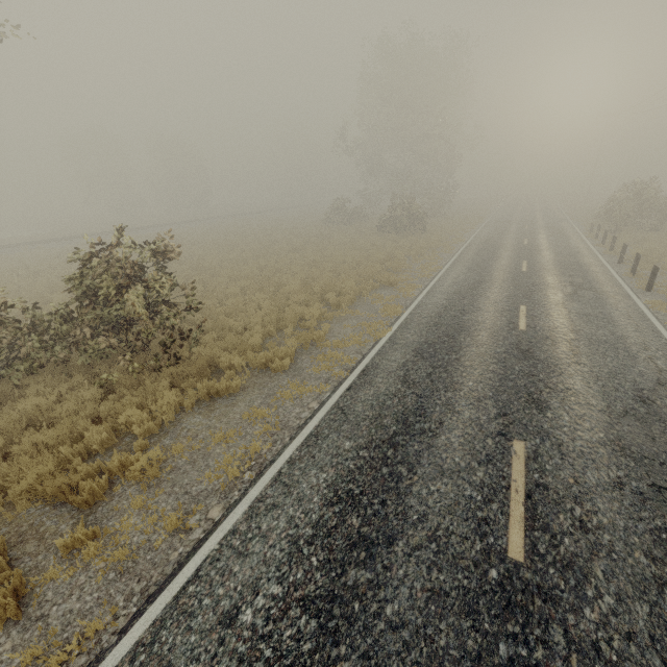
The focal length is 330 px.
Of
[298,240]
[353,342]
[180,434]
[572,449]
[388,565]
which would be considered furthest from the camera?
[298,240]

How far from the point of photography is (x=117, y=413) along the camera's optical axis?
7.75 meters

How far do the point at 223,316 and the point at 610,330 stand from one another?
12355 mm

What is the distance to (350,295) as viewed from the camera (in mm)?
14242

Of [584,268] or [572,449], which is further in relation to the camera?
[584,268]

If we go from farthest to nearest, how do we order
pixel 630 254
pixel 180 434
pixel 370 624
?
pixel 630 254 → pixel 180 434 → pixel 370 624

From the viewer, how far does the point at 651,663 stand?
124 inches

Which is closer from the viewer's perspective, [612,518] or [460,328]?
[612,518]

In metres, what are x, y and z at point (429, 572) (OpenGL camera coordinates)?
(1.14, -2.84, -3.96)

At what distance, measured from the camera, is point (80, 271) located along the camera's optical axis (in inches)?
305

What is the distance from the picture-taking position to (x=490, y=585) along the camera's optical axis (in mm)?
3803

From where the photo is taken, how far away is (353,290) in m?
14.4

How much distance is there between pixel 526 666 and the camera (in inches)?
124

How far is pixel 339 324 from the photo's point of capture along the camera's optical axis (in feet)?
38.3

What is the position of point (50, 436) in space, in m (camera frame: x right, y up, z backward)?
(-5.48, -1.99, -6.46)

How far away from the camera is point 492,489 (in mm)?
4957

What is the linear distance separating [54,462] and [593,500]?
884 cm

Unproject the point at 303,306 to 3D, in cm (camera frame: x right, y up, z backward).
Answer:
(-111, 99, -1246)

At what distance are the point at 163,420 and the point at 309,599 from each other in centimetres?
504

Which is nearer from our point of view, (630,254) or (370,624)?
(370,624)

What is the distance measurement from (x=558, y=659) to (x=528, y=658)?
0.27 m
